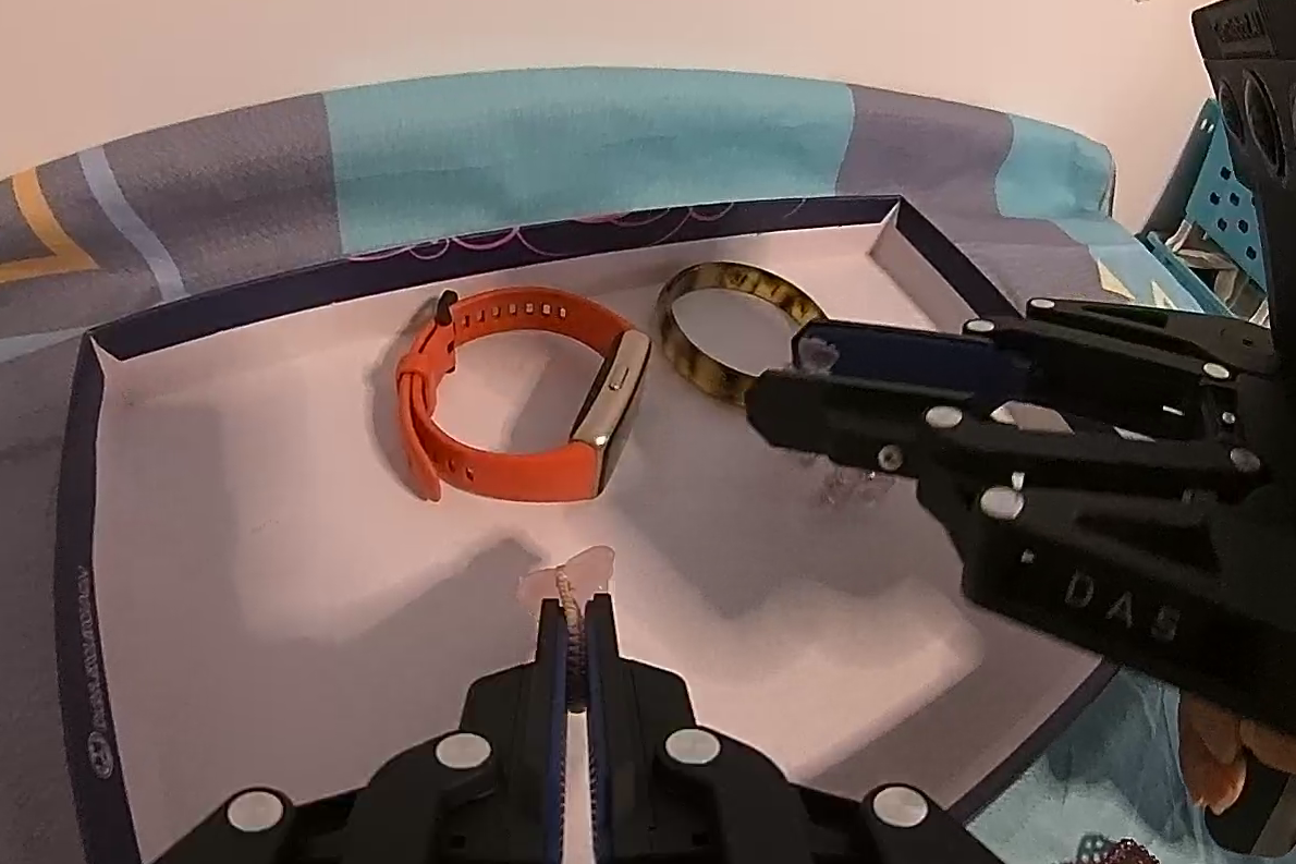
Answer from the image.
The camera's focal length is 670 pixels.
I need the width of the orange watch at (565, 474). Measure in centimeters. 5.8 centimeters
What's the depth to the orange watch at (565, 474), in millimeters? 157 millimeters
